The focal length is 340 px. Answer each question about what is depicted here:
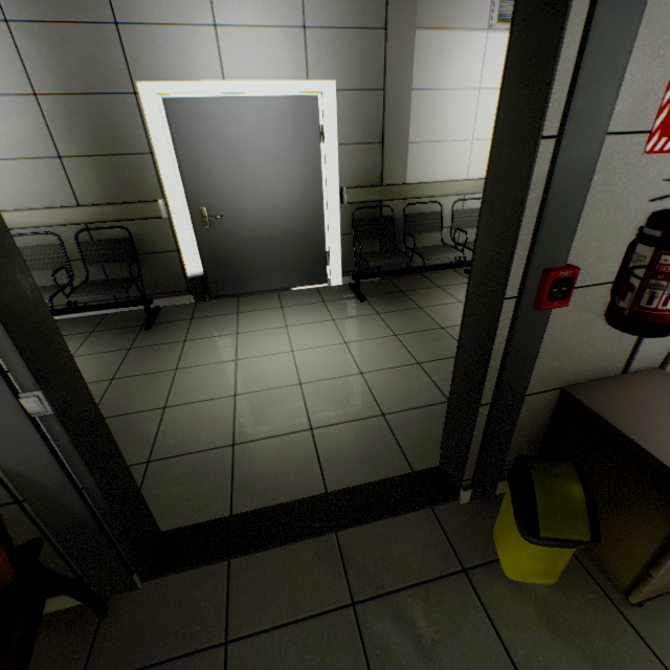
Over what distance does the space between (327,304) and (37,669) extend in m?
3.30

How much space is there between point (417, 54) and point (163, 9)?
240 centimetres

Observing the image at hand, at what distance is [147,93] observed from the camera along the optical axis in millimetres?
3105

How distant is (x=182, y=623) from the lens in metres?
1.33

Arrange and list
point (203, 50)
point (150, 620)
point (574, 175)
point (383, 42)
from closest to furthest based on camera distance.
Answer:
point (574, 175), point (150, 620), point (203, 50), point (383, 42)

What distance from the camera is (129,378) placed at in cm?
279

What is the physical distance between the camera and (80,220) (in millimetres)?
3430

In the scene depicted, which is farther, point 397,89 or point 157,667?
point 397,89

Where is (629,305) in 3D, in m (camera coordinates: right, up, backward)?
(1.03, 0.10, -1.17)

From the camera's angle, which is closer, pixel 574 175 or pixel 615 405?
pixel 574 175

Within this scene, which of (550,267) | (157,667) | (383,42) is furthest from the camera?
(383,42)

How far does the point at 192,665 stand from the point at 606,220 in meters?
2.14

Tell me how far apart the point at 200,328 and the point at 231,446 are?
1.79 metres

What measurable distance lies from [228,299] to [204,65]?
2325mm

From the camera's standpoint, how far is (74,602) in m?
1.39

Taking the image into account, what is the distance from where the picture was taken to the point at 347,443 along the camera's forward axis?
2.10 m

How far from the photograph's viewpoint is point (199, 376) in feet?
9.11

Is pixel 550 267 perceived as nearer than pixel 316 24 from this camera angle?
Yes

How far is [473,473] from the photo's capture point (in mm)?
1645

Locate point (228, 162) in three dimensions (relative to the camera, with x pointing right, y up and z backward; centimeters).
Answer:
(-112, 181, -352)

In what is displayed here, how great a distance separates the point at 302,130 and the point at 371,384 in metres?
2.79

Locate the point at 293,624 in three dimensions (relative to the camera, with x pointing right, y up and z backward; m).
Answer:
(-0.16, -1.13, -1.31)

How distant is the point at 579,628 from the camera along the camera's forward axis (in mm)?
1268
